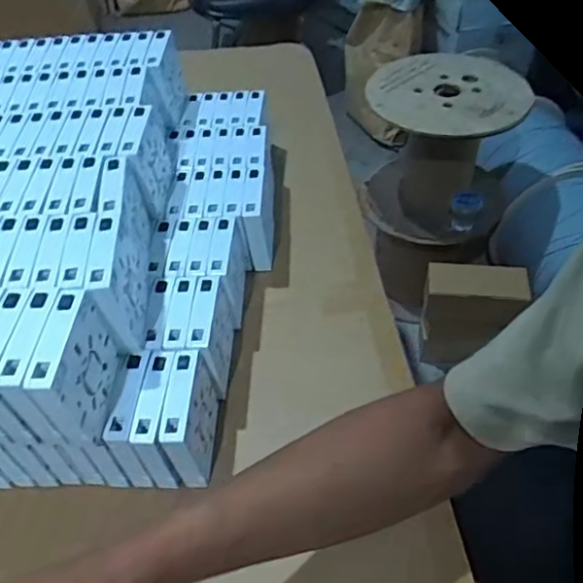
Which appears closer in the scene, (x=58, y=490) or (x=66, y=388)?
(x=66, y=388)

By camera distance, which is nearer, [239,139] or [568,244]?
[239,139]

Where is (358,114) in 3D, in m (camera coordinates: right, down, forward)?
(0.231, -0.615, 1.956)

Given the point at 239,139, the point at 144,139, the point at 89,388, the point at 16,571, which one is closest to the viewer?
the point at 89,388

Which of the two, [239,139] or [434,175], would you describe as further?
[434,175]

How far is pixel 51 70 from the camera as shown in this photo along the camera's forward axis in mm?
652

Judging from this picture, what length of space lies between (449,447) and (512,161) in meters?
1.30

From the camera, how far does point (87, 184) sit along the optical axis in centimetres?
50.9

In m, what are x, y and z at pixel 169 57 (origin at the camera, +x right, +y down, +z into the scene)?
(-0.149, -0.285, 0.689)

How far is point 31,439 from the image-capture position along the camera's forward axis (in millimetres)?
426

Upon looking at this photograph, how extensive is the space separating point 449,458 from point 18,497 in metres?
0.36

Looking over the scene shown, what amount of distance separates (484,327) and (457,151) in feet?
1.32

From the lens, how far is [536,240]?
4.243ft

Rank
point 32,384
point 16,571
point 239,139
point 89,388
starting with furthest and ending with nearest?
point 239,139 > point 16,571 > point 89,388 > point 32,384

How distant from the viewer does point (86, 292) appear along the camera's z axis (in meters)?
0.42

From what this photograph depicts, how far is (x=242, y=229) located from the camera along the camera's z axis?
0.61m

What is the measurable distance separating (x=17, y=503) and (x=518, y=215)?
3.900 feet

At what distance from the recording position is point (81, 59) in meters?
0.66

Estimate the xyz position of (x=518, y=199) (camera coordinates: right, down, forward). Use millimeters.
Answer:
(540, -218, 1342)

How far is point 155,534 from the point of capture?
0.31m

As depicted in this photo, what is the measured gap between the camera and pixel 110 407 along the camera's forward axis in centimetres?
44.7

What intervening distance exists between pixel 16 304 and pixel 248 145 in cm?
35.2

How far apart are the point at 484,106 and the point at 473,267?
1.124 feet
